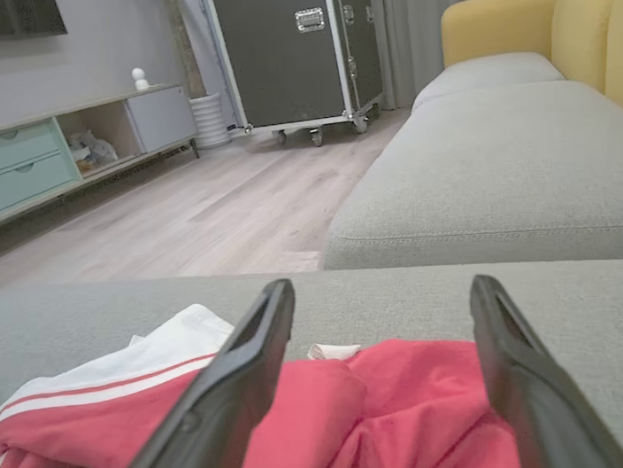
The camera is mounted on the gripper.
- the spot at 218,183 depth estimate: 2.39 metres
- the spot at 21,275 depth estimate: 1.75 metres
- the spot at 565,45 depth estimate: 1.77 metres
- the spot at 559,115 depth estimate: 0.84 metres
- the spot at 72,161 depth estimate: 2.28 metres
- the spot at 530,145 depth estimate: 0.67 metres
